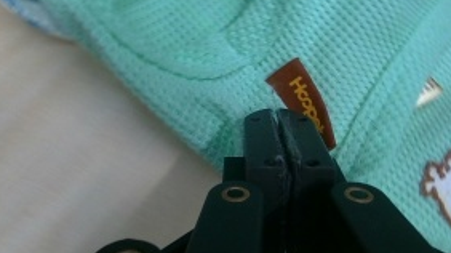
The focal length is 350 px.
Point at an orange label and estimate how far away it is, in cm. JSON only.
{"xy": [301, 96], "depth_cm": 10.0}
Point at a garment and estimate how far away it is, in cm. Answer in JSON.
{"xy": [386, 21], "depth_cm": 11.1}
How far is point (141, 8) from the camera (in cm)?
10.0
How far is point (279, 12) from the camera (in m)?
0.103
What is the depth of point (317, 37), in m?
0.104
